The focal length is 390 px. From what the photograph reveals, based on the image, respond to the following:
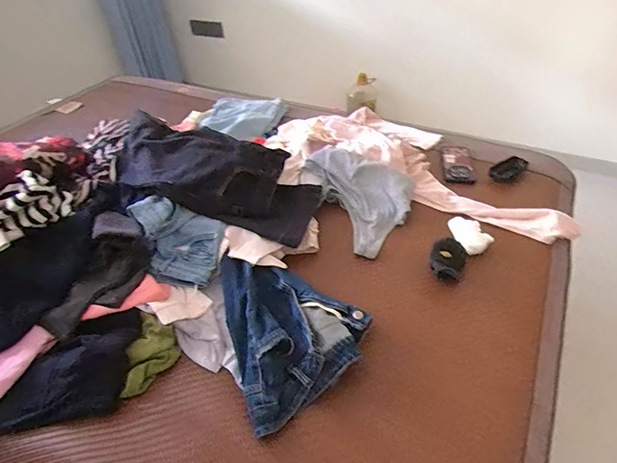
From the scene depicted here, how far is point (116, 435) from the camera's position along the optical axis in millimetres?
593

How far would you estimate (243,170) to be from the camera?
2.856ft

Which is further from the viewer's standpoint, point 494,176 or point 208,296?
point 494,176

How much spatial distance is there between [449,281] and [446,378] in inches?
7.49

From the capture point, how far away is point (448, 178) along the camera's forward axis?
3.188 ft

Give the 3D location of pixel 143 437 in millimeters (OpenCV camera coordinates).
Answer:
(-249, 312, 588)

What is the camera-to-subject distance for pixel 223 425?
23.13 inches

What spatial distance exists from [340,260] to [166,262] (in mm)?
347

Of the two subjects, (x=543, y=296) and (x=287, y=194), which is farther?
(x=287, y=194)

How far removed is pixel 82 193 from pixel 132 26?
1887mm

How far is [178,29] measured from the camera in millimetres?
2319

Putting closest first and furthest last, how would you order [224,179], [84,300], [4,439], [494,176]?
[4,439] < [84,300] < [224,179] < [494,176]

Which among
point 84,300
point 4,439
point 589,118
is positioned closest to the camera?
point 4,439

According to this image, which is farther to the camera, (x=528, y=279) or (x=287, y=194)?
(x=287, y=194)

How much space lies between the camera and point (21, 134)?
1393mm

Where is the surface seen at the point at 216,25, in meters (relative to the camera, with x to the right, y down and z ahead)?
(-0.555, -1.244, 2.347)

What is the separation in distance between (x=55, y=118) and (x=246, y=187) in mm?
1025

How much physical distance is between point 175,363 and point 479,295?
55.7 centimetres

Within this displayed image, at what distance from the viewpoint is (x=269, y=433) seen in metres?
0.57

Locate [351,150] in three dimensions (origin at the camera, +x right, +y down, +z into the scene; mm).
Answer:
(109, -206, 995)

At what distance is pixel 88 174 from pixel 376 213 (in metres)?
0.73

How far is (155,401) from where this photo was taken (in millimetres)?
624

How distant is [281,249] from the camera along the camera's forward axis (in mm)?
802
